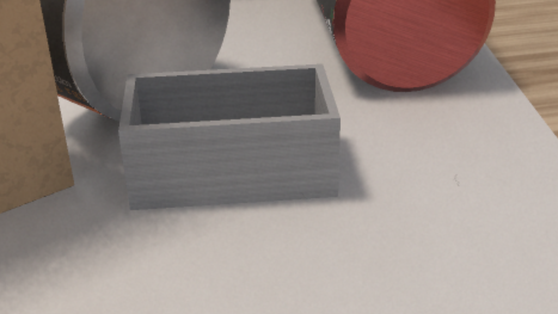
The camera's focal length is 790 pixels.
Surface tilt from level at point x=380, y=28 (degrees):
90
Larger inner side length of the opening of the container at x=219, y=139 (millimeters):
64
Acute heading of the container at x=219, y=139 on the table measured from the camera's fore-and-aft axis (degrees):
85
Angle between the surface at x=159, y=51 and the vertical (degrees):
0
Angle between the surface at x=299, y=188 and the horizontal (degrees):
90
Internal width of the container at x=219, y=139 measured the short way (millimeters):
35
